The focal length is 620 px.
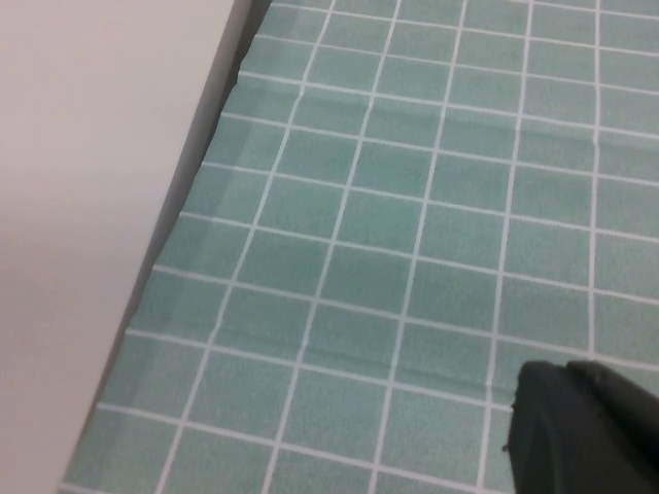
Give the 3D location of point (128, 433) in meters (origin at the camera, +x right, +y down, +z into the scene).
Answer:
(-0.112, 0.100, 0.348)

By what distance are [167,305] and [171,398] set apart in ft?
0.20

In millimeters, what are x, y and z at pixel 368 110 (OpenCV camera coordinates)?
(27, -105, 465)

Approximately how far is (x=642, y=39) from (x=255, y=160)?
1.050 ft

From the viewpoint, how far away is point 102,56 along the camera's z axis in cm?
47.5

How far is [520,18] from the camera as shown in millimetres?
515

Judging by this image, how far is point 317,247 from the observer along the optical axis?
40.4 cm

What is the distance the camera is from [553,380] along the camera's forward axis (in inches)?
4.07

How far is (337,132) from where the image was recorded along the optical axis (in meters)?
0.45

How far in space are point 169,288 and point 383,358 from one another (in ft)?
0.46

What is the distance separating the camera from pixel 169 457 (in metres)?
0.34

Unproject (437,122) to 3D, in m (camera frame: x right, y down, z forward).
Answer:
(0.077, -0.094, 0.456)

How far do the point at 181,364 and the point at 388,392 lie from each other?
12.1cm

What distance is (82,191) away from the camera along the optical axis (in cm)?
41.2

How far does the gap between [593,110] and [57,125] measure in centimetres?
38.4

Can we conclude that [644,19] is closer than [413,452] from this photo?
No

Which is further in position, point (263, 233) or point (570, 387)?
point (263, 233)

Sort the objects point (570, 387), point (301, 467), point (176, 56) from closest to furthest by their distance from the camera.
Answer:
point (570, 387) < point (301, 467) < point (176, 56)

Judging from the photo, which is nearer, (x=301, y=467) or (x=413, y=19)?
(x=301, y=467)

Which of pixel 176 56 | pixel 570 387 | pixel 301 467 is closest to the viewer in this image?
pixel 570 387

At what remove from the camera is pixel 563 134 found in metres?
0.45

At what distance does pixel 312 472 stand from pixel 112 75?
317 mm

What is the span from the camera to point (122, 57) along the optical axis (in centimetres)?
47.2
